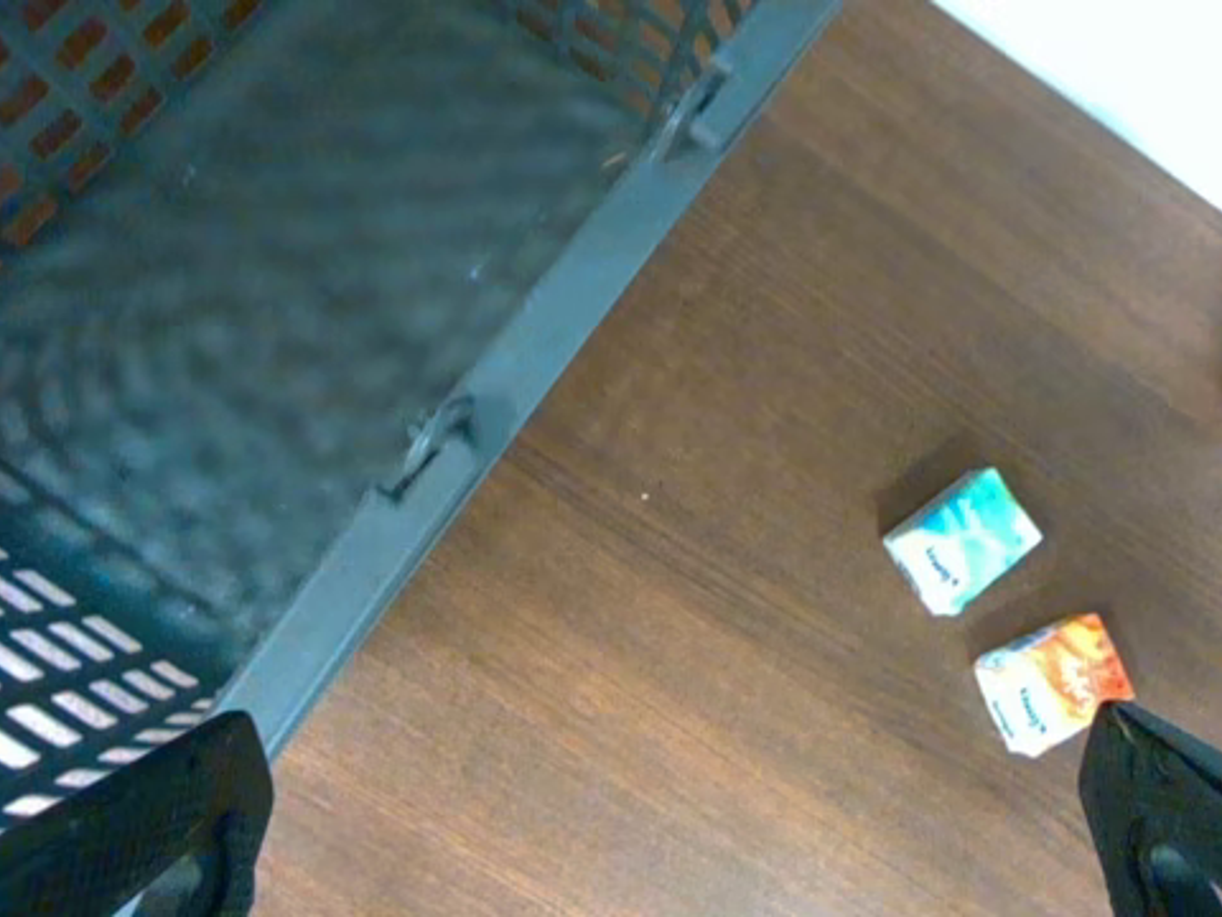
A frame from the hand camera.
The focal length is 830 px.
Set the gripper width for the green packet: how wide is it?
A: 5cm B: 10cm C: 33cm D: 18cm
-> A
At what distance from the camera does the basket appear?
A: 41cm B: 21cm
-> A
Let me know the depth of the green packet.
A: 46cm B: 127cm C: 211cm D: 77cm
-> A
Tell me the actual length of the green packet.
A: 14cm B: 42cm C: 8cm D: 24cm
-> C
